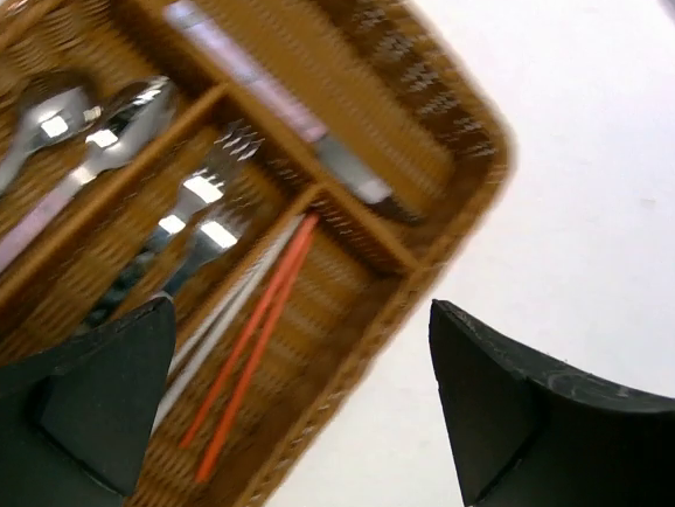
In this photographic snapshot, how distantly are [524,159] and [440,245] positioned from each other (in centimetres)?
15.8

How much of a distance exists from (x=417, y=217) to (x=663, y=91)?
1.035ft

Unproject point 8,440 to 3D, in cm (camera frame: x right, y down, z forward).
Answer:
(-5.2, 2.9, 6.9)

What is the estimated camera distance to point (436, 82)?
0.336 meters

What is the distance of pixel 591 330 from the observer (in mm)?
442

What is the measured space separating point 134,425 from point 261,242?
6.97 inches

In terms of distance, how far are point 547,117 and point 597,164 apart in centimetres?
7.1

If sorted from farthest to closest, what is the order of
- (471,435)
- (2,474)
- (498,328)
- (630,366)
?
(630,366), (498,328), (471,435), (2,474)

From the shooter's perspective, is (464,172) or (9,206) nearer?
(9,206)

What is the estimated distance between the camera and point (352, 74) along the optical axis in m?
0.354

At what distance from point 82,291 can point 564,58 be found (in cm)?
45.3

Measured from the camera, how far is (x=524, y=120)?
1.371ft

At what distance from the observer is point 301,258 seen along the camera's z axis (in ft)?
1.110

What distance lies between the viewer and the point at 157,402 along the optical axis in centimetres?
13.1

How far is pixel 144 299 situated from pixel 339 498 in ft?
0.709

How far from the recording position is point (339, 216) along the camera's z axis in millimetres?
318

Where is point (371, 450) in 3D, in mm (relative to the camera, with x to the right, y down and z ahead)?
(27, 158, 367)

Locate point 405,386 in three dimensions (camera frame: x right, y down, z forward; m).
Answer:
(0.056, 0.109, 0.378)

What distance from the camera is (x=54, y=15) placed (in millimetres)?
251

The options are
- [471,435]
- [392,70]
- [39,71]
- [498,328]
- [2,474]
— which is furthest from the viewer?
[498,328]

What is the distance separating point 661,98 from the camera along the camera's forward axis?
473 mm

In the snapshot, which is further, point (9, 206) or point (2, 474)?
point (9, 206)

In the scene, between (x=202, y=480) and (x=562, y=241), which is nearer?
(x=202, y=480)
